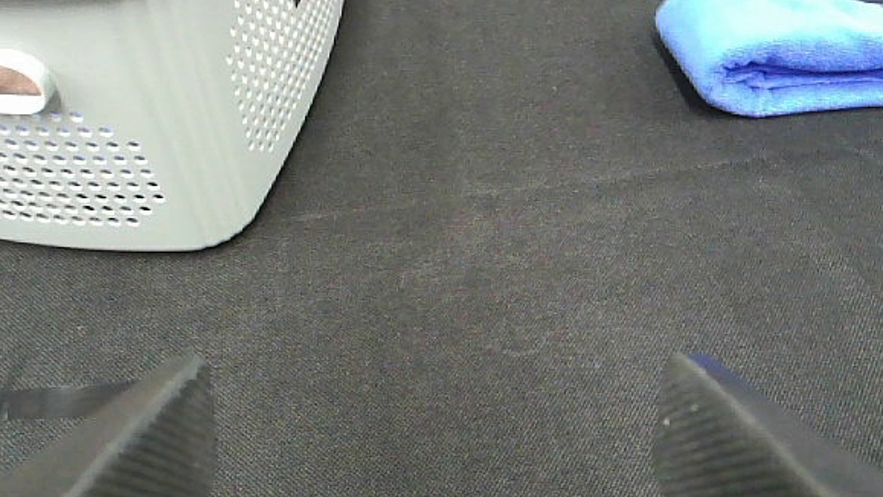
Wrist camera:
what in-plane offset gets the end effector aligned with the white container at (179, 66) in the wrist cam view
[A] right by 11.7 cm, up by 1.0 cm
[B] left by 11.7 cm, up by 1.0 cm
[B]

